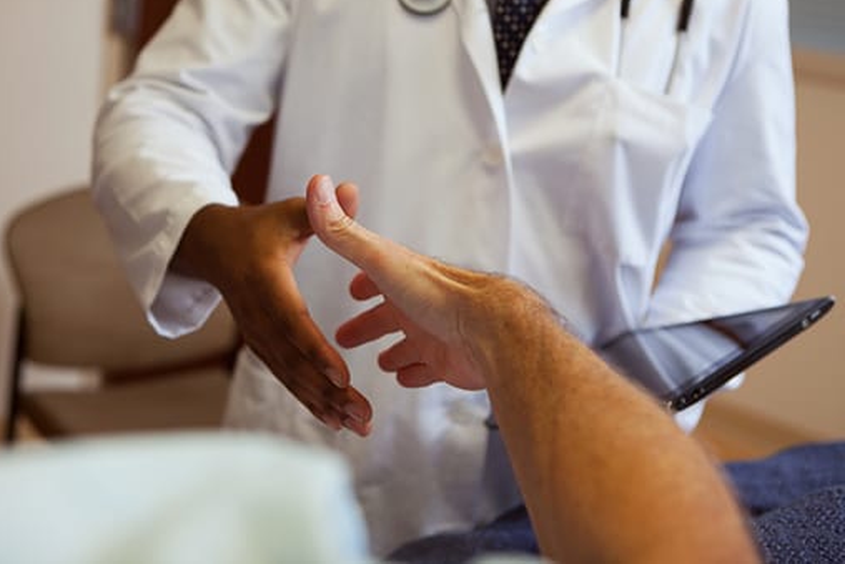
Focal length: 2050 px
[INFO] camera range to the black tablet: 6.1 feet
